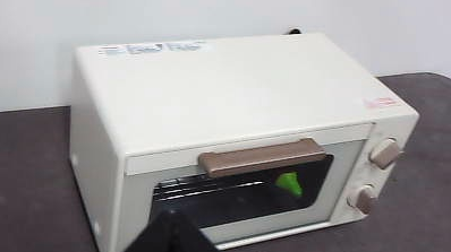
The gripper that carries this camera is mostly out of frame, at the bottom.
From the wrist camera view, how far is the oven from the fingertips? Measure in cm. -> Around 39.5 cm.
